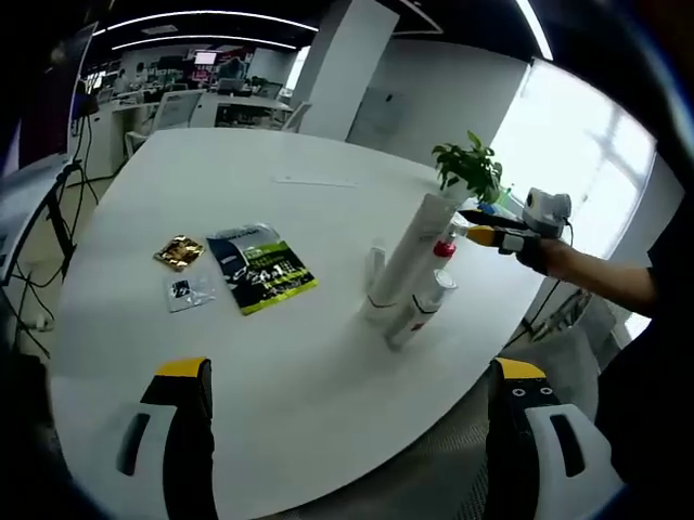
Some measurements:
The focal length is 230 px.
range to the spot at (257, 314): 25.4 cm.
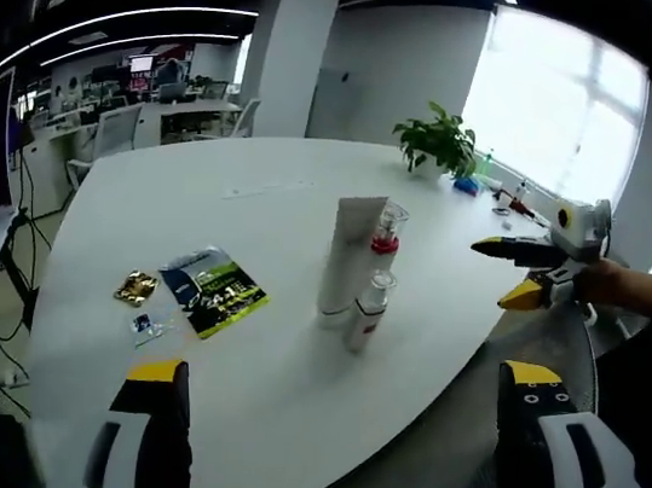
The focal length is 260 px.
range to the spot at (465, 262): 55.4 cm.
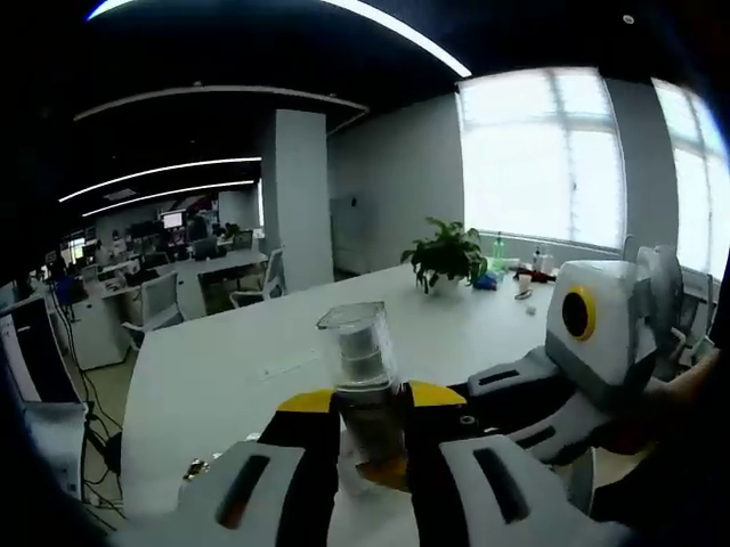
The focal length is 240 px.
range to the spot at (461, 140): 226.5 cm.
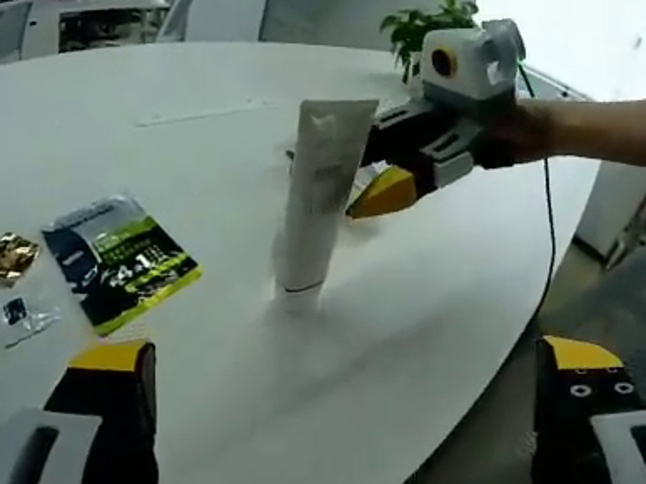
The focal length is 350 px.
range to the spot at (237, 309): 29.9 cm.
